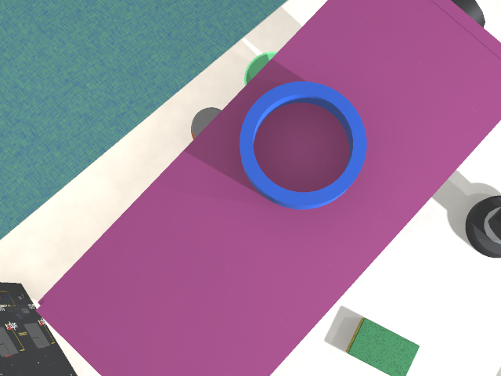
1. Estimate the distance that separates point (73, 245) and the sponge near (382, 348). [meters]
Just about 0.510 m.
2. If I'm looking through this camera, how far away is the sponge near (382, 348)? [meters]
About 1.084 m from the camera.
3. please estimate depth for point (453, 125)
[meters]
Estimated at 0.568 m.
4. Need to know the nearer one: point (20, 328) or point (306, 13).
That would be point (20, 328).
5. From this vantage point, how far off is point (396, 25)? [meters]
Estimated at 0.581 m.
